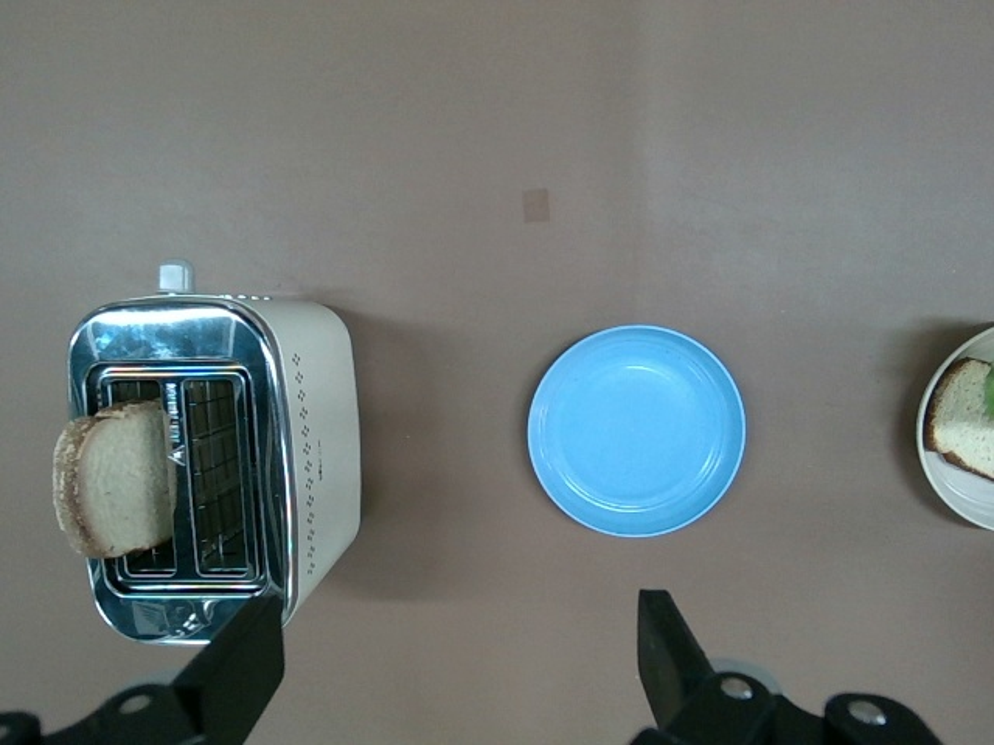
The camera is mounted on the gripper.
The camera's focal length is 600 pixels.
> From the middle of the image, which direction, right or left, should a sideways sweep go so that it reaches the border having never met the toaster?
right
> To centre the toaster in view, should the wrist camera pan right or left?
left
